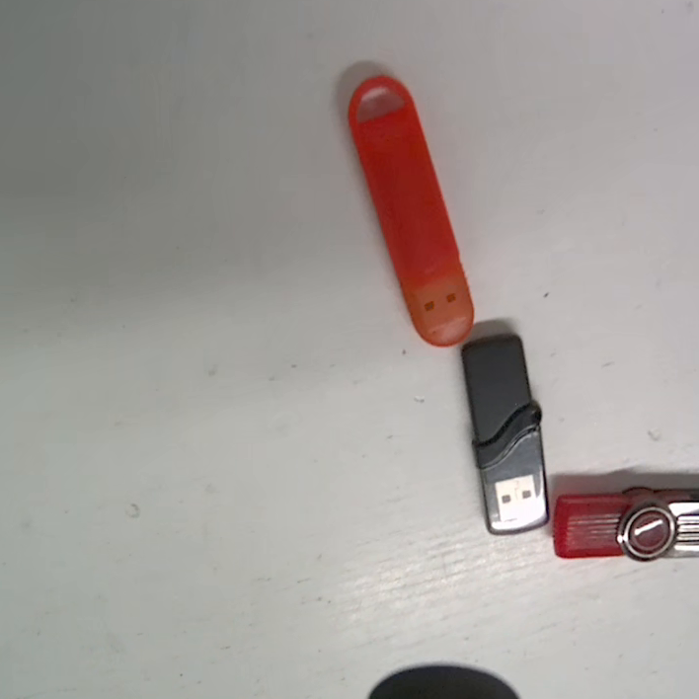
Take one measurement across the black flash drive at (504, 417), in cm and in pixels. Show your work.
Physical size ~ 5.4 cm
Edge pixels: (494, 336), (520, 530)
Apparent size = sqrt((520 - 494)**2 + (530 - 336)**2) = 196 px
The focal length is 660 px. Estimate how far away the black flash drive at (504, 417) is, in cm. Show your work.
Distance = focal length * physical size / apparent size = 660 * 5.4 / 196 = 18.2 cm
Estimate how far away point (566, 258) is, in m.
0.181
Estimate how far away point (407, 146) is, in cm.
16.3
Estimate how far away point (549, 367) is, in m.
0.189
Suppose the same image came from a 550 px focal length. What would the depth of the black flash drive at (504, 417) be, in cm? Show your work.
Distance = focal length * physical size / apparent size = 550 * 5.4 / 196 = 15.2 cm
